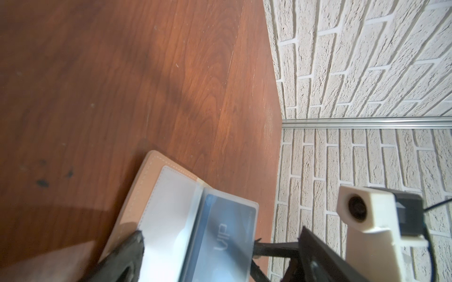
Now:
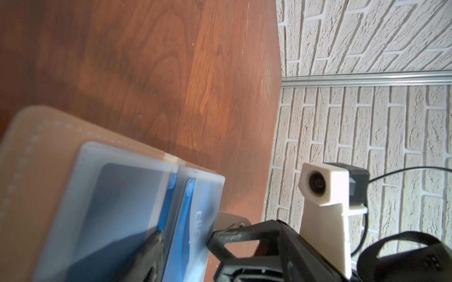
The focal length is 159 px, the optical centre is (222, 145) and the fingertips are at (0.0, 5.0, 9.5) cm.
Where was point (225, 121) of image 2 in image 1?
[237, 158]
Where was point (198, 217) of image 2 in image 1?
[223, 229]
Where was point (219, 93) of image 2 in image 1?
[234, 138]
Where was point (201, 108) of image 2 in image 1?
[222, 149]
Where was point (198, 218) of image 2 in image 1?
[222, 230]
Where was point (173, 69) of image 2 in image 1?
[209, 126]
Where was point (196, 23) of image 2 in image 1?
[222, 97]
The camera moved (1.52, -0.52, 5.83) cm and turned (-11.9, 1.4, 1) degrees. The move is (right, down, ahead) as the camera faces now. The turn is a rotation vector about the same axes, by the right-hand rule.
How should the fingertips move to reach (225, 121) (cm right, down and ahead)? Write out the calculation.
Match in image 1: (237, 158)
Lens distortion: small
With the camera's turn undone = (237, 158) rotated by (11.9, -1.4, -1) degrees = (233, 125)
Disparity in x = 233 - 225 = 8 px, too small to triangulate
Depth by eye: about 20.4 cm
Right of the camera: about 0.4 cm
Down from the camera: about -2.9 cm
Offset = (right, down, depth) - fingertips = (0.4, -2.9, 20.4) - (0.0, 5.0, 9.5) = (0.4, -7.9, 10.9) cm
Between the fingers? no
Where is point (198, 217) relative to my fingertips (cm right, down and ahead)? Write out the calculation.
Match in image 1: (223, 229)
Lens distortion: small, but non-square pixels can throw off triangulation
Depth by eye: about 13.1 cm
Right of the camera: about -2.0 cm
Down from the camera: about 5.6 cm
Offset = (right, down, depth) - fingertips = (-2.0, 5.6, 13.1) - (0.0, 5.0, 9.5) = (-2.0, 0.6, 3.6) cm
Between the fingers? no
